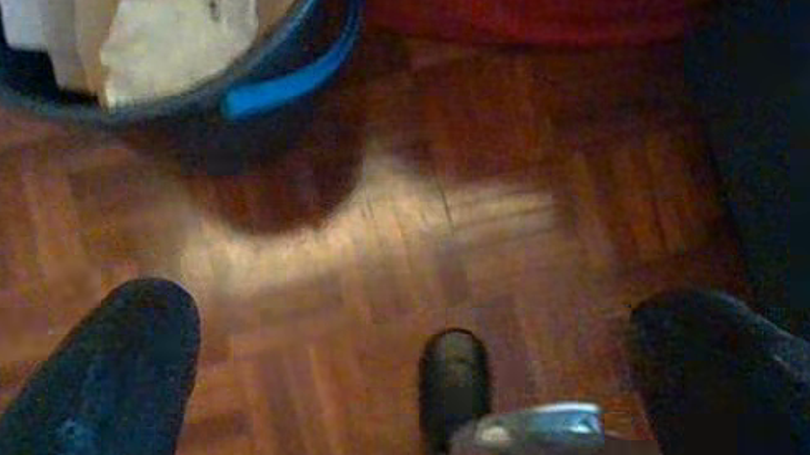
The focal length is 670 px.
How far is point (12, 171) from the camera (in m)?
0.66
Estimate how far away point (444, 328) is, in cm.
63.3
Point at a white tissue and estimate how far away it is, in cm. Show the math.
Position in the image: (176, 37)
Opposite edges: (102, 49), (257, 6)
Apparent size = sqrt((257 - 102)**2 + (49 - 6)**2) = 161 px
Real size ~ 12.6 cm
Depth = focal length * real size / apparent size = 670 * 12.6 / 161 = 52.4 cm
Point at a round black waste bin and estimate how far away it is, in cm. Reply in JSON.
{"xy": [239, 116], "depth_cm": 38.2}
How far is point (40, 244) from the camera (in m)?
0.65
